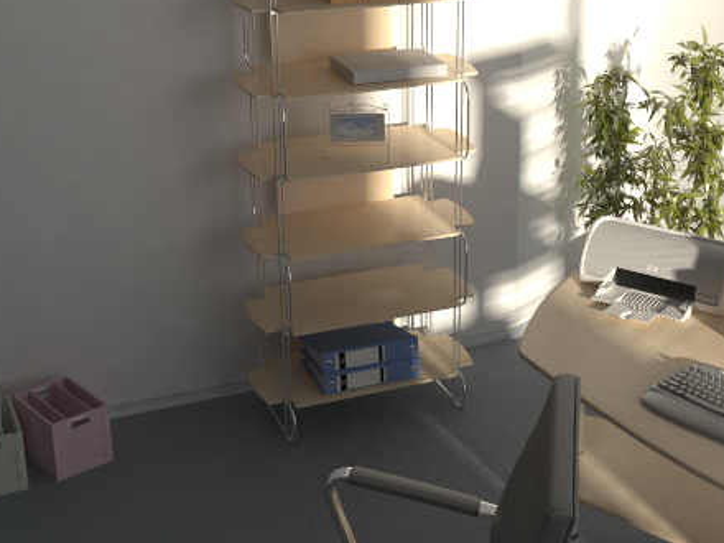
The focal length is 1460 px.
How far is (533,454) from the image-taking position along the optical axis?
2.75 meters

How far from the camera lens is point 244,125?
15.1 ft

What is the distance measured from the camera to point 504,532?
274 cm

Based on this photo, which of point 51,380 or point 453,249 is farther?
point 453,249

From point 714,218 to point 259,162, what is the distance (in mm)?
1625

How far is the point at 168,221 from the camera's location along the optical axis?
465 centimetres

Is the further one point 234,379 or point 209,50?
point 234,379

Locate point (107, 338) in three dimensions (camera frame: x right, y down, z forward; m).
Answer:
(-0.79, 0.21, 4.73)

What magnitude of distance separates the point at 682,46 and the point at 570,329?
1.72m

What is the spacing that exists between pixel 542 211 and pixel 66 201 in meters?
1.68

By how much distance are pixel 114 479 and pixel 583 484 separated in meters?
1.46

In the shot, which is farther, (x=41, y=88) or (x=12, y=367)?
(x=12, y=367)

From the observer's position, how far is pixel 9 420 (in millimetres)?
4611

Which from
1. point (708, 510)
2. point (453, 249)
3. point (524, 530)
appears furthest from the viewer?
point (453, 249)

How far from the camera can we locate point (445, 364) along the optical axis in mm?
4810

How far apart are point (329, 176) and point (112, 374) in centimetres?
103

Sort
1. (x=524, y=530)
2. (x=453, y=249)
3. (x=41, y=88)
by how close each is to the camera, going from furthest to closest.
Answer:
(x=453, y=249) > (x=41, y=88) > (x=524, y=530)

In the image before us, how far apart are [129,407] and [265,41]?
126 cm

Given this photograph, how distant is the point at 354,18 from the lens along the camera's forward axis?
14.9 feet

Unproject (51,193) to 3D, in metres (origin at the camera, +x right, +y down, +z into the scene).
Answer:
(-0.92, -0.24, 4.49)

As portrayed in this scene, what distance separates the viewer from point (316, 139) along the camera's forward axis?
4616 mm

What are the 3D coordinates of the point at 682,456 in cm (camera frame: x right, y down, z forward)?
(69, 40, 312)

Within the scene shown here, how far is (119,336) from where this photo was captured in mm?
4747
